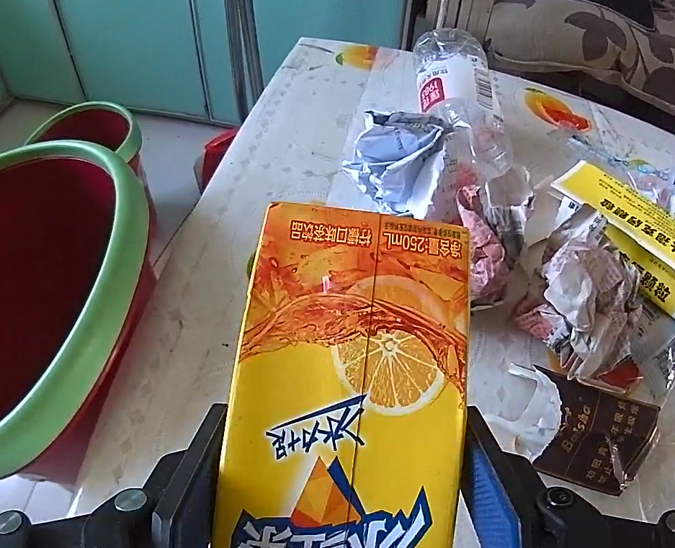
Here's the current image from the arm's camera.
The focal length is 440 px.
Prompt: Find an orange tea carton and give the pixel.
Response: (341, 440)

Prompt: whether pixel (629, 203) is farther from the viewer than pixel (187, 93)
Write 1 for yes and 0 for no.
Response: 0

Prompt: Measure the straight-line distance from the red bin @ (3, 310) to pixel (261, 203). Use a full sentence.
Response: The distance of the red bin @ (3, 310) from pixel (261, 203) is about 28.8 cm.

